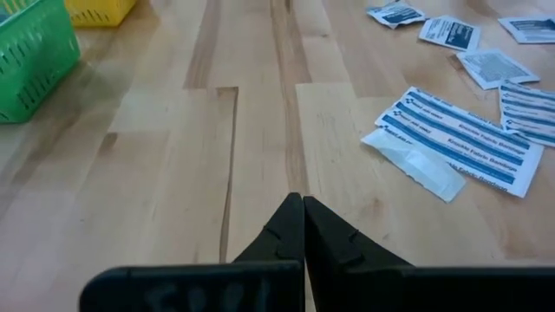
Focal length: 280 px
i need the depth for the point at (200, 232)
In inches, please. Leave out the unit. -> 5.6
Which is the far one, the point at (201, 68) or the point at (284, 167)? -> point at (201, 68)
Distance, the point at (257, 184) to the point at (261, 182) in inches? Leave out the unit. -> 0.1
